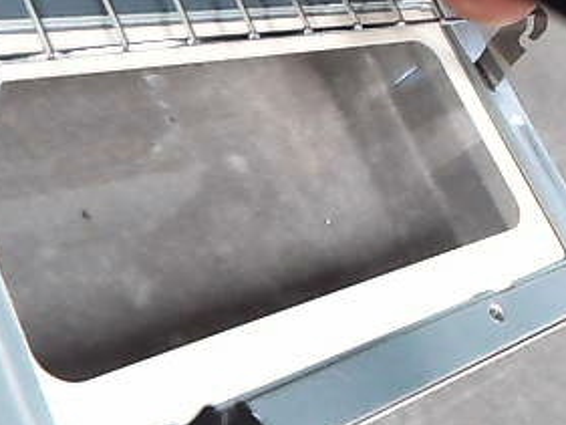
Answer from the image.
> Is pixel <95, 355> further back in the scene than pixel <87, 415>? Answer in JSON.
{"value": true}
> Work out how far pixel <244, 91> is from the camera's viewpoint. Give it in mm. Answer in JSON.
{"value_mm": 371}
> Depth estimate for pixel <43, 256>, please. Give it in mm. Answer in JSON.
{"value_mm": 283}
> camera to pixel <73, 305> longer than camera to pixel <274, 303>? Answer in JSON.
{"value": false}
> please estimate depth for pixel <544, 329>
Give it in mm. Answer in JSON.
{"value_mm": 371}
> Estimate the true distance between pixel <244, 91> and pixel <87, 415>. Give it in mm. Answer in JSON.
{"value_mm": 174}
